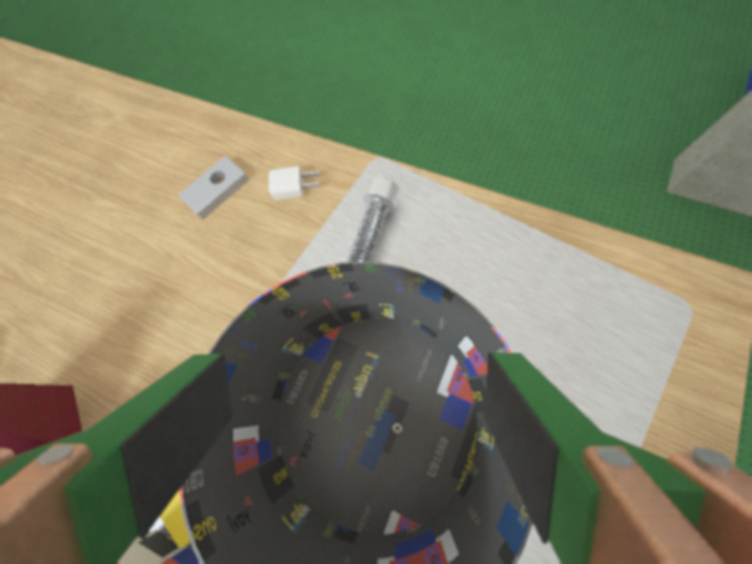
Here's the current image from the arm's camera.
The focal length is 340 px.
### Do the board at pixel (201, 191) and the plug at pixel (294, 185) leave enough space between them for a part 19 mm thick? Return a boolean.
true

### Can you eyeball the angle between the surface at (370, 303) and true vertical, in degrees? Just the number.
2

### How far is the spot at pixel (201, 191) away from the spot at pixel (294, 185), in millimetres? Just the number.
96

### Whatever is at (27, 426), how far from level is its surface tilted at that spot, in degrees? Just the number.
90

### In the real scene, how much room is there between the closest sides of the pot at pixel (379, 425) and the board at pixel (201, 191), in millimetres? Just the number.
172

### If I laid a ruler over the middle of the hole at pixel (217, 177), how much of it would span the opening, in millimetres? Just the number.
17

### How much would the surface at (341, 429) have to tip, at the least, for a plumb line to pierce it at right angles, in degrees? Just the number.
0

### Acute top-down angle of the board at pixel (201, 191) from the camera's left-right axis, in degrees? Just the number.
46

